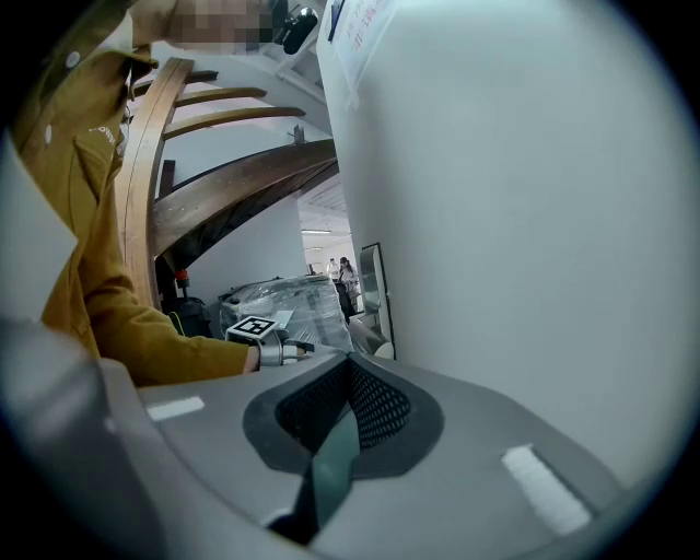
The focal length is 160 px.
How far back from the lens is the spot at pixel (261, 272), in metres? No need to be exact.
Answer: approximately 1.89 m
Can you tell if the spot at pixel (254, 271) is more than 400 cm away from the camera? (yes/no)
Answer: no
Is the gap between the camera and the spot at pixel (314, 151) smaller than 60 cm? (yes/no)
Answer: no
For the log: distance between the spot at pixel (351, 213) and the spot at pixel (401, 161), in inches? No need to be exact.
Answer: approximately 7 in
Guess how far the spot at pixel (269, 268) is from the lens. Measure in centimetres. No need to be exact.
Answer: approximately 197 cm
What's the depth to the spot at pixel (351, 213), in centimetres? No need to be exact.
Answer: approximately 33 cm
